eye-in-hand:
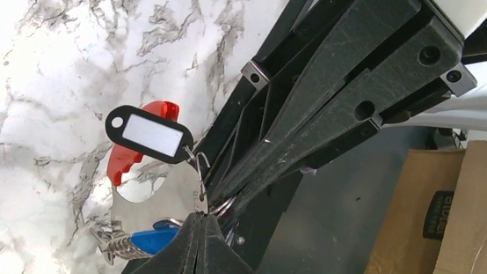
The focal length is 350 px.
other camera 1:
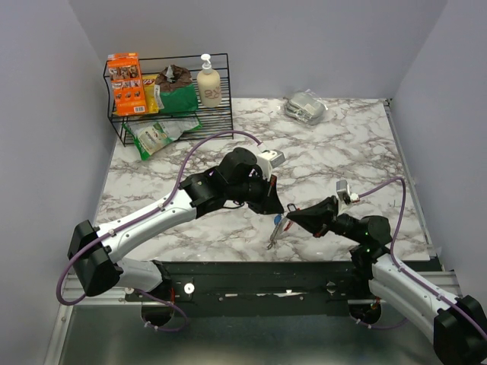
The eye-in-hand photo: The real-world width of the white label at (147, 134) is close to 14 millimetres.
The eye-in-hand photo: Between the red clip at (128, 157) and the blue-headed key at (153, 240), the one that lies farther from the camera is the red clip.
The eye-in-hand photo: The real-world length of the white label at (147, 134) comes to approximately 31 millimetres.
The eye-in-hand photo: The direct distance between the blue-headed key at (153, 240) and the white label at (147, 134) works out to 58 millimetres.
